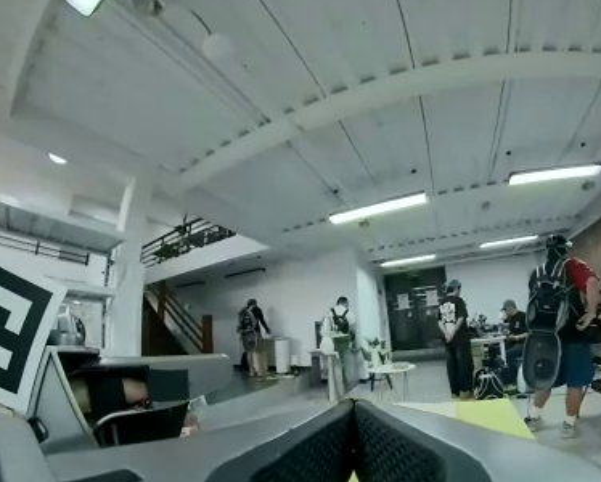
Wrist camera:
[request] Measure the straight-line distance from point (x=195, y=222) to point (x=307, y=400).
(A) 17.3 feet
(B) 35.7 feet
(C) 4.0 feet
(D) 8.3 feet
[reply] (A) 17.3 feet
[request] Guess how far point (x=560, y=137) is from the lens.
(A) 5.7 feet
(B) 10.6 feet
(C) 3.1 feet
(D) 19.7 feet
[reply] (A) 5.7 feet
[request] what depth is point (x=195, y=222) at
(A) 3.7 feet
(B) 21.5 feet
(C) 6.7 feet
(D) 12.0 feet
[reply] (B) 21.5 feet
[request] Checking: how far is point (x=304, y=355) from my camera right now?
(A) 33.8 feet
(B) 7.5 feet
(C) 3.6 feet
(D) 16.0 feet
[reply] (D) 16.0 feet
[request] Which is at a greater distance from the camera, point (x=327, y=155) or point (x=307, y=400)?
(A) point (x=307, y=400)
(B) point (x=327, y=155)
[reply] (A) point (x=307, y=400)
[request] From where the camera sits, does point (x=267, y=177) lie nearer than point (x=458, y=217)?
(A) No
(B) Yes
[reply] (B) Yes
